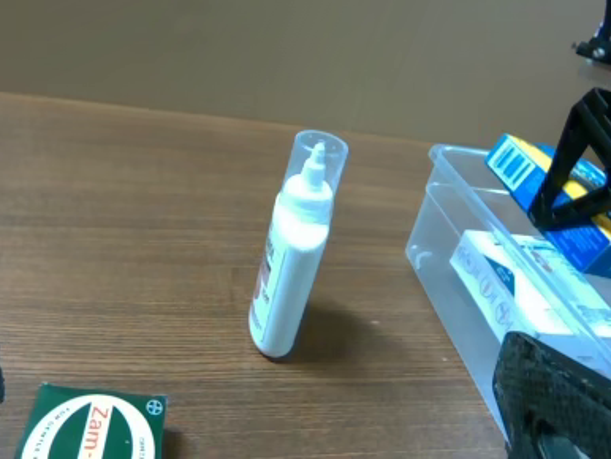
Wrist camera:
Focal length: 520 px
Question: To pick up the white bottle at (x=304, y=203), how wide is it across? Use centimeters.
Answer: 3.0 cm

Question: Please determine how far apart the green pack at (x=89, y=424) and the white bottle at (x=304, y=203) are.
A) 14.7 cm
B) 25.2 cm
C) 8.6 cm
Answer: A) 14.7 cm

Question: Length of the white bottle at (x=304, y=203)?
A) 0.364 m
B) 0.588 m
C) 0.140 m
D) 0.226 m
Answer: C) 0.140 m

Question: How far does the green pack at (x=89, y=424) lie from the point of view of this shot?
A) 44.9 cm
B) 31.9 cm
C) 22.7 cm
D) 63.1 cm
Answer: C) 22.7 cm

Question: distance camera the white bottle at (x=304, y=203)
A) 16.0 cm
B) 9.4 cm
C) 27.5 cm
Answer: C) 27.5 cm

